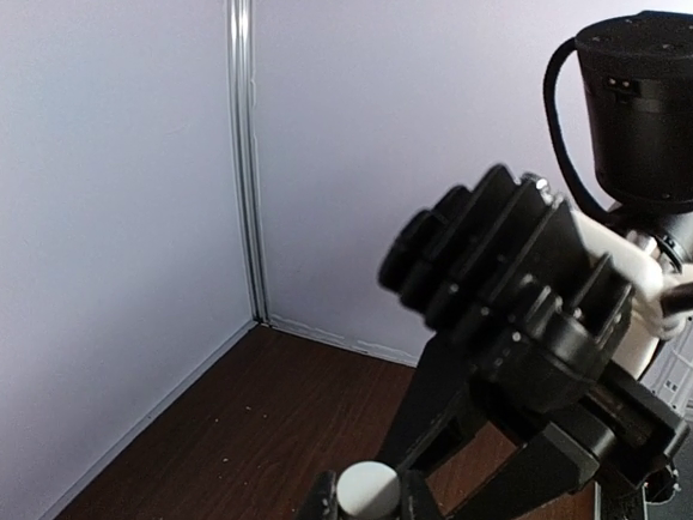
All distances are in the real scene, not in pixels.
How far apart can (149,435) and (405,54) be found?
73.7cm

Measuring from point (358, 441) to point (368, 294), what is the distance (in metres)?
0.291

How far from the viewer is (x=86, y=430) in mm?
506

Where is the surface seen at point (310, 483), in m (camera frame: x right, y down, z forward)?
(-0.053, 0.311, 0.504)

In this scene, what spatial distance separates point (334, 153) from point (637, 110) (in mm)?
623

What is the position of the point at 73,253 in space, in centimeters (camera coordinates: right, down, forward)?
(-37.9, -1.4, 47.3)

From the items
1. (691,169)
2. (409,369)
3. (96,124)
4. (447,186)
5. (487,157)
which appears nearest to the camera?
(691,169)

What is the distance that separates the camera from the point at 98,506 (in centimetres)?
43.4

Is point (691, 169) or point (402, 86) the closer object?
point (691, 169)

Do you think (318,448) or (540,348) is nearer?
(540,348)

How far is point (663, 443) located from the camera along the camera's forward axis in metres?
0.081

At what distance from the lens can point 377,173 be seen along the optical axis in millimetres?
672

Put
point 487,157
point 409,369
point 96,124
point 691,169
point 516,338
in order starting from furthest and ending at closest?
point 409,369 → point 487,157 → point 96,124 → point 691,169 → point 516,338

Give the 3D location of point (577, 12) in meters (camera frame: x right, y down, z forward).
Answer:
(0.322, -0.359, 0.436)

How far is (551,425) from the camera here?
9.5cm

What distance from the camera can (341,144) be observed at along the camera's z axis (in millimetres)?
681

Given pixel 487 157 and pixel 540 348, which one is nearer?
pixel 540 348

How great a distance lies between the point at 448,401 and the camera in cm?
11.4

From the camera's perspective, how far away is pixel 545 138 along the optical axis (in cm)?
52.9

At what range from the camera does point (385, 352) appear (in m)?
0.770

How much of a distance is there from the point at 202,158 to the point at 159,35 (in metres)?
0.236

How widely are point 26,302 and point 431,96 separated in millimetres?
649

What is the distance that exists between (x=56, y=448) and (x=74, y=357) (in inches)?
5.77
